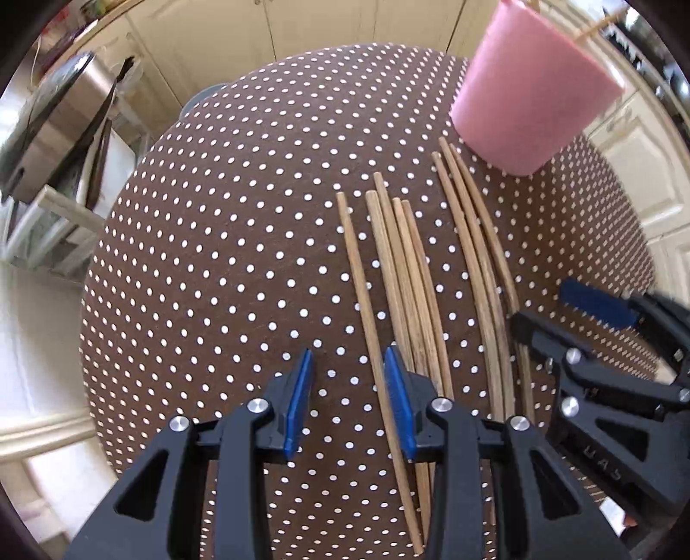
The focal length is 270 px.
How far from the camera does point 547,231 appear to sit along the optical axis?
0.128m

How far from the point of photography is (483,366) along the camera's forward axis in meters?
0.118

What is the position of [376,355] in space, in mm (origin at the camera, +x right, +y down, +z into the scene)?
(13, 29, 112)

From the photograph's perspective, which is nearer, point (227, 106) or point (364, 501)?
point (364, 501)

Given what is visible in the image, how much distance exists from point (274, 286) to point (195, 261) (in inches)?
1.74

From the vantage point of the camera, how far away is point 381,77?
13.8 centimetres

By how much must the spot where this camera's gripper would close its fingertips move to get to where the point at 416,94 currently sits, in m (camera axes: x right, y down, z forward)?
(0.046, -0.162, 0.006)

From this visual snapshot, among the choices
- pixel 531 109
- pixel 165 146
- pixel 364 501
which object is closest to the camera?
pixel 531 109

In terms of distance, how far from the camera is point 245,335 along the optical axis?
0.113m

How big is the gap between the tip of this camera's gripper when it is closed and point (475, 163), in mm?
132

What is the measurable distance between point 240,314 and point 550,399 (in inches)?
7.05

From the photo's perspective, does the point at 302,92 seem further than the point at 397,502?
Yes

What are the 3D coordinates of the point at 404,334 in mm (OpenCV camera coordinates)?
(25, 21, 113)

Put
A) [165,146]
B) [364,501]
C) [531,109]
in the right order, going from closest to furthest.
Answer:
[531,109], [364,501], [165,146]

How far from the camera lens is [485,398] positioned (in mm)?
116

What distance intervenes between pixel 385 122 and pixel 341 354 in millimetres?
128

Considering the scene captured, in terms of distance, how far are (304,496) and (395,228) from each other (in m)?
0.140

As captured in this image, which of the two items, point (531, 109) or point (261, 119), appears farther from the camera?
point (261, 119)

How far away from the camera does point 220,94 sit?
132 mm

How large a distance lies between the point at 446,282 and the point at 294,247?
0.073 m

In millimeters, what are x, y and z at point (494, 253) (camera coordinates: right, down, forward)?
(75, -18, 120)

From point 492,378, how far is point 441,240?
0.246 feet

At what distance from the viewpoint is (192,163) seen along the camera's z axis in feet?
0.405

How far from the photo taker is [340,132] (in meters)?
0.129

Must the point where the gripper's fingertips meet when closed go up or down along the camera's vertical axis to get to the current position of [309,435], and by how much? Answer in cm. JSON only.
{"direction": "down", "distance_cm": 3.3}

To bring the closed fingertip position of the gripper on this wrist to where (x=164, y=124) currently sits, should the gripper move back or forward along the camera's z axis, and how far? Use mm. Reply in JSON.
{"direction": "forward", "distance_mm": 626}

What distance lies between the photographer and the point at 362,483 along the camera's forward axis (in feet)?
0.339
